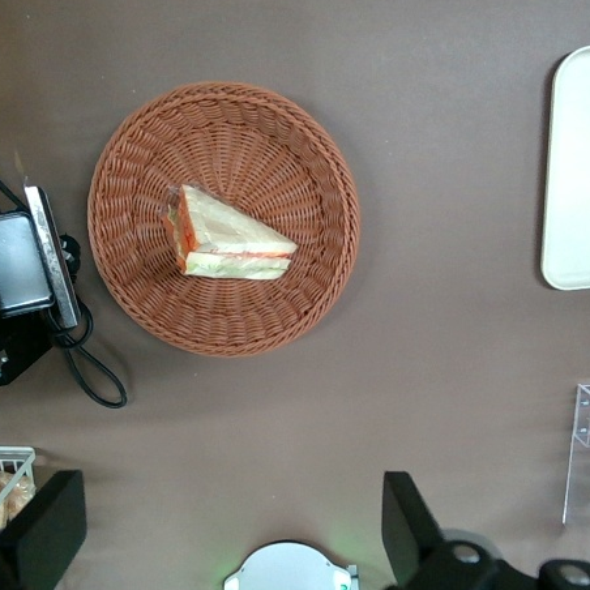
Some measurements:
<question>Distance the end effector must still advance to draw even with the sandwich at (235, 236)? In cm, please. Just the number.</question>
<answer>36.1</answer>
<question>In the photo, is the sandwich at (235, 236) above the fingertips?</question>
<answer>yes</answer>
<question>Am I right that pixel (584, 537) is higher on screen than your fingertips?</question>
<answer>no</answer>
